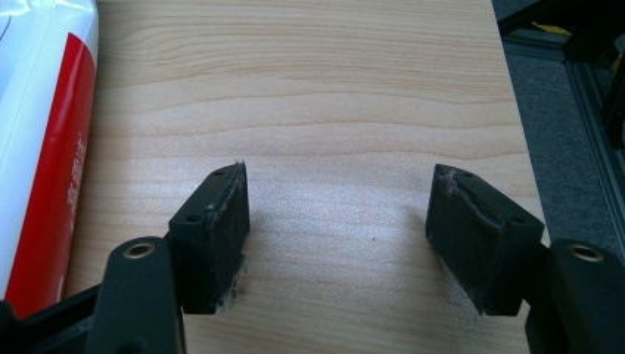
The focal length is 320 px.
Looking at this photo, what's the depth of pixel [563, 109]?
0.972 metres.

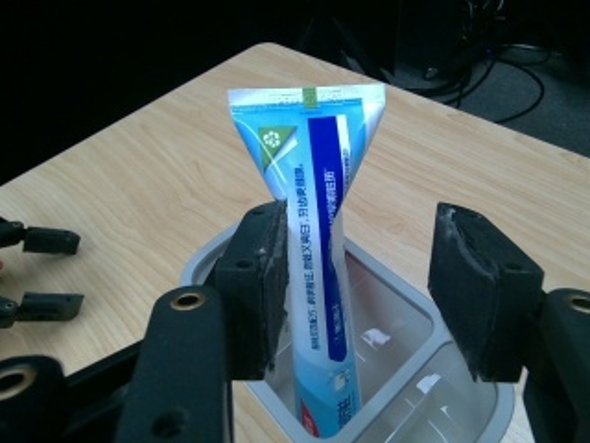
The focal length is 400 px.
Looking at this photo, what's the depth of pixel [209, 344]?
0.061 metres.

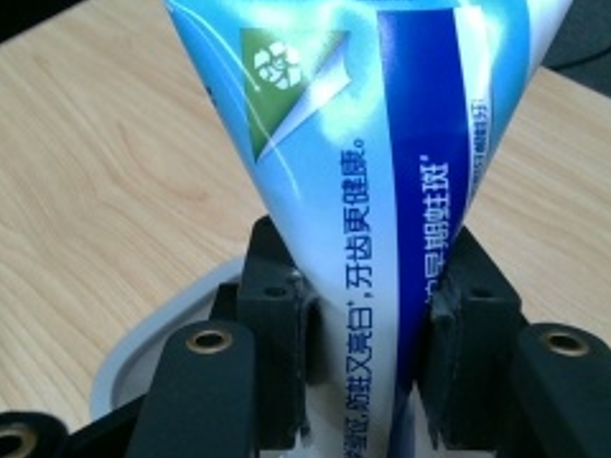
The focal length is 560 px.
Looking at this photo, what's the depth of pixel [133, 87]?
0.392 metres.

